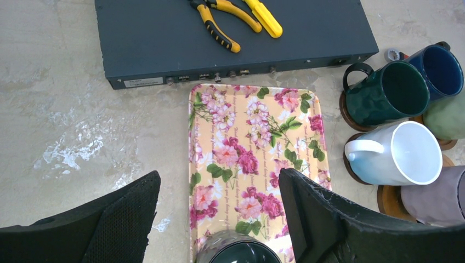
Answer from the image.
Q1. If the camera image were accidentally flipped horizontally twice, which side of the gripper would the white cup be on, left or right? Format: JSON
A1. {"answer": "right"}

Q2. Does a leftward nudge carry the dark mug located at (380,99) toward the centre or away from the centre of the image? Format: JSON
A2. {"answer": "toward the centre"}

Q3. If air were blown at the white cup from the outside inward toward the photo's middle, which way would the white cup be pushed, left or right? Format: JSON
A3. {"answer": "left"}

